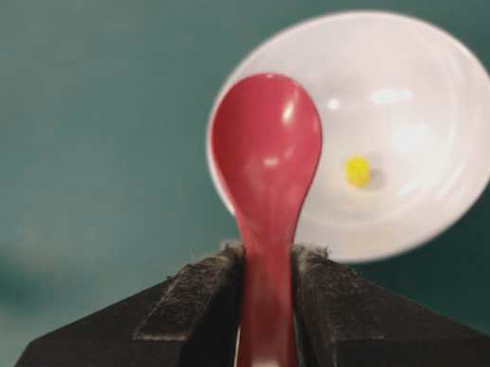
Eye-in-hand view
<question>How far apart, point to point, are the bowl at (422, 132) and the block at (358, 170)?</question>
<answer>1.9 in</answer>
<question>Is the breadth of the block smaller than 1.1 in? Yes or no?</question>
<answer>Yes</answer>
